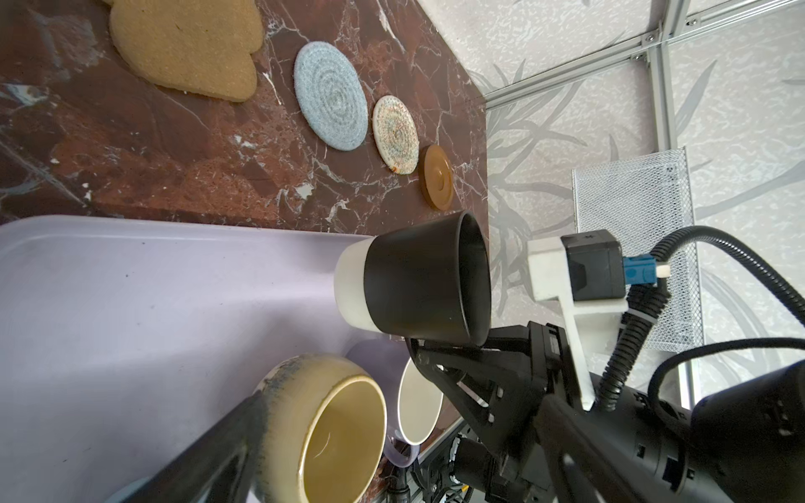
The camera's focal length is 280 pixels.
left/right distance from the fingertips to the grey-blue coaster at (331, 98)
73 millimeters left
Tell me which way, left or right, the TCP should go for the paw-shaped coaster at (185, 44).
left
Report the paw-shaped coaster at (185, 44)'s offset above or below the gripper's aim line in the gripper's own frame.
121 millimeters up
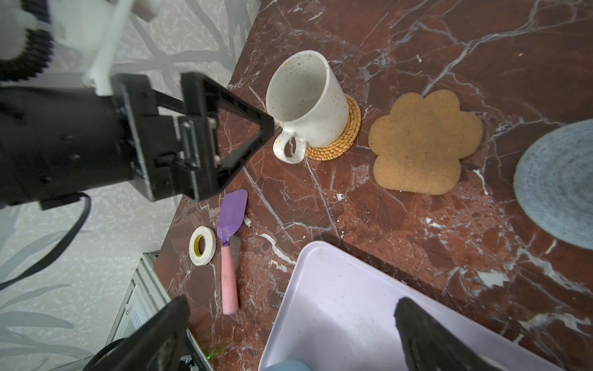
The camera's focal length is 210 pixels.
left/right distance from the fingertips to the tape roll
172 millimeters left
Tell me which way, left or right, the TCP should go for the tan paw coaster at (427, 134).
right
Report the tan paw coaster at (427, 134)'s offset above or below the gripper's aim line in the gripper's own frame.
26 millimeters up
